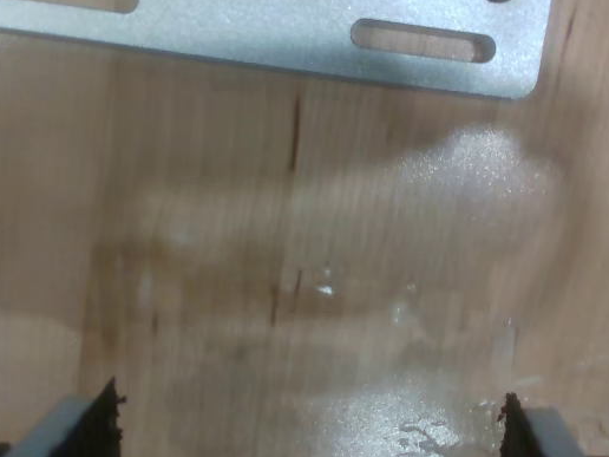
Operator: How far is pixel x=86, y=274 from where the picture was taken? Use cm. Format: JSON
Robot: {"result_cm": 16.4}
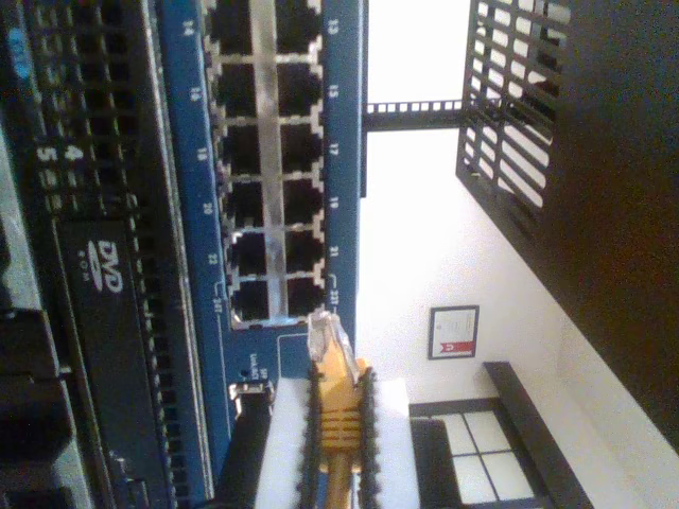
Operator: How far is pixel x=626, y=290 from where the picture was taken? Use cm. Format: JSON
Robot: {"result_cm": 34.1}
